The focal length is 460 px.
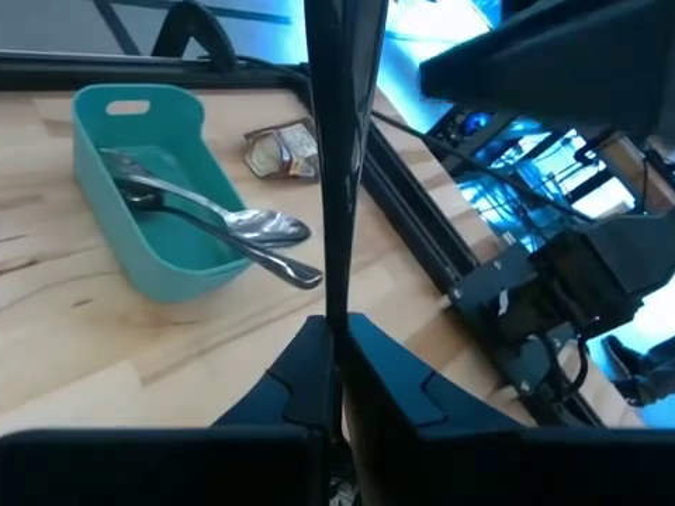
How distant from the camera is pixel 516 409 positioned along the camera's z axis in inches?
18.19

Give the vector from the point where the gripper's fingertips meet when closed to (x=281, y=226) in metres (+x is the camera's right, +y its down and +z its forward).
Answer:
(-0.038, -0.037, 0.190)

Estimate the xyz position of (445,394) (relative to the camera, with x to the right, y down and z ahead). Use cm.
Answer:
(1.6, 2.1, 6.8)

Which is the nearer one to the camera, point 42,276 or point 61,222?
point 42,276

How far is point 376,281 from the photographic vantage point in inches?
17.57

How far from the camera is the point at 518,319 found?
0.46 m

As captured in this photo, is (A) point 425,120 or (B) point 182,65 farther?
(A) point 425,120

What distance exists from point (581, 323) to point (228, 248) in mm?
313

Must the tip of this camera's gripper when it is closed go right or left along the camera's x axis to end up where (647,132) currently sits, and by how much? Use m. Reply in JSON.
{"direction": "right", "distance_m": 0.071}

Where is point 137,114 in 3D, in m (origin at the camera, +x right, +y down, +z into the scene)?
(-0.152, -0.105, 0.334)

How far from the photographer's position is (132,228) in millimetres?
255

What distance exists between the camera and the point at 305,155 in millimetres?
487

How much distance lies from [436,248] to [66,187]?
367mm

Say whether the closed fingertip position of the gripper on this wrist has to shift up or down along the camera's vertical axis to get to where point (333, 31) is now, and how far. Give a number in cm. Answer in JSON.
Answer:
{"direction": "up", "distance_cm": 5.8}

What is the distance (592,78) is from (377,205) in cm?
41.2

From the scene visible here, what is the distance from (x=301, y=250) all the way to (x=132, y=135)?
16.9 cm

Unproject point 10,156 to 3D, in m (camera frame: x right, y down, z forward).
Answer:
(-0.226, -0.067, 0.295)

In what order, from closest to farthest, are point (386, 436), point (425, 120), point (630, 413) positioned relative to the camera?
point (386, 436) < point (630, 413) < point (425, 120)

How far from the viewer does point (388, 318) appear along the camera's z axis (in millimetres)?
427

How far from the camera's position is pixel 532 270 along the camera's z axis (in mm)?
448

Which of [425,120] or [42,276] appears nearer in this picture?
[42,276]

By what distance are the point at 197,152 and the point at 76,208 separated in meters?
0.10

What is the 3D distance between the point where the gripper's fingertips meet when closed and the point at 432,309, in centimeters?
37.6

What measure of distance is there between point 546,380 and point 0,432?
1.505 ft

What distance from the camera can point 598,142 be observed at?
5.000 ft

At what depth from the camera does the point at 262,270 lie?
0.37 meters

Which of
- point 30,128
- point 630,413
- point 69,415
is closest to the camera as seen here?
point 69,415
